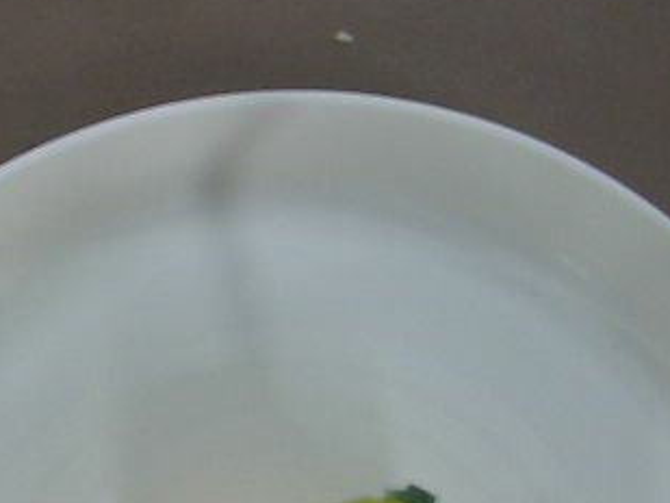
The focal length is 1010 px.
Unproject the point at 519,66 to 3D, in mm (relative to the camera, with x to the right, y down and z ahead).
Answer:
(33, -34, 189)

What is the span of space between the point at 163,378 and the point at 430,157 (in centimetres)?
5.8

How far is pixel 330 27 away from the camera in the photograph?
183 millimetres

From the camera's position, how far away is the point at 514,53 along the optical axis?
0.19 metres

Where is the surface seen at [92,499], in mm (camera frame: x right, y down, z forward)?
(-41, 42, 165)

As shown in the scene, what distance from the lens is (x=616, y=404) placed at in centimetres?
18.2

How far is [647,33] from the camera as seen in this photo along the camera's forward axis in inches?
7.67

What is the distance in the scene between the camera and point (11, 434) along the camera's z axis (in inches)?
6.39

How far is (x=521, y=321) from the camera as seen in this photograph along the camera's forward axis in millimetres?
180

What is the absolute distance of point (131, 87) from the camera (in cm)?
17.6

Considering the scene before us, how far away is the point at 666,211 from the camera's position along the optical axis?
0.19m

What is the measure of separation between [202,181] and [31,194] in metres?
0.03

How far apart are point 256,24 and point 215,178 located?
32 mm

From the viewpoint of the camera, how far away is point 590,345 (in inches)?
7.12

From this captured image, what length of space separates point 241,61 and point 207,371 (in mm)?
56

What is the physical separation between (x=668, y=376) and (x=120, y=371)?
0.09m

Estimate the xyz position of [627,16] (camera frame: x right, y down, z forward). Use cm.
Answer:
(5.3, -4.3, 19.4)

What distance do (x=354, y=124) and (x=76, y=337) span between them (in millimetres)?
59
